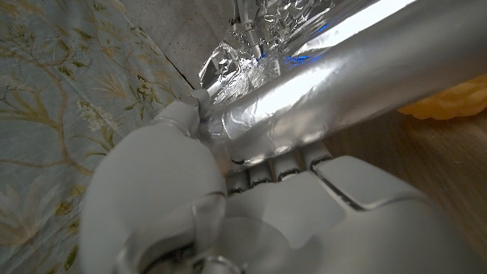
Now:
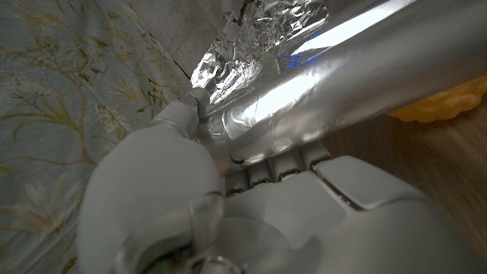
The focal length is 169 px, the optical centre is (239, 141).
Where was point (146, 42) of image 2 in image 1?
[135, 36]
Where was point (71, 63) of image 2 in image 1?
[50, 55]
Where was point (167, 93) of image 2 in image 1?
[158, 91]
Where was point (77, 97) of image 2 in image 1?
[56, 92]
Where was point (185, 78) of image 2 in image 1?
[177, 75]
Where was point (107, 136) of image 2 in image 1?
[91, 136]
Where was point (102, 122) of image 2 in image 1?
[85, 120]
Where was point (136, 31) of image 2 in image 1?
[125, 24]
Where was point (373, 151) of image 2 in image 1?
[383, 150]
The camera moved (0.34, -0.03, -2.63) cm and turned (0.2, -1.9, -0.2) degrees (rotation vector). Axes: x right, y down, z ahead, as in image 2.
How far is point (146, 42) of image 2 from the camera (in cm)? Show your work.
Match in image 1: (135, 36)
Lens distortion: small, but non-square pixels can throw off triangulation
Depth ~ 77.2 cm
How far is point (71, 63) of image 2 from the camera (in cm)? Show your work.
Match in image 1: (50, 55)
Lens distortion: small, but non-square pixels can throw off triangulation
Depth ~ 48.1 cm
